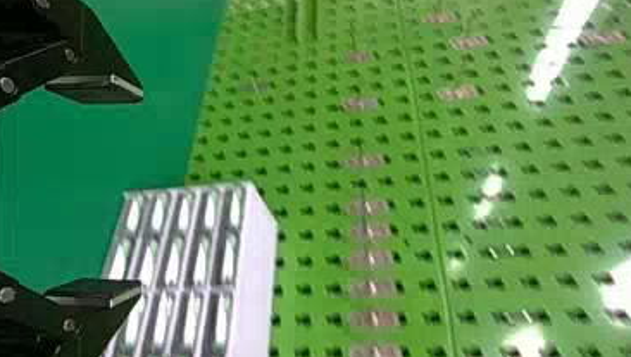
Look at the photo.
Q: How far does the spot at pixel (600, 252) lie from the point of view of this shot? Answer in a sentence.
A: The estimated depth of the spot at pixel (600, 252) from the camera is 56.7 centimetres.
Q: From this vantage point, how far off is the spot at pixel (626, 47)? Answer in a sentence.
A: The spot at pixel (626, 47) lies at roughly 76.2 centimetres from the camera.
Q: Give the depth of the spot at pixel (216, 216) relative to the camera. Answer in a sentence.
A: Looking through the camera, the spot at pixel (216, 216) is about 54.2 centimetres away.
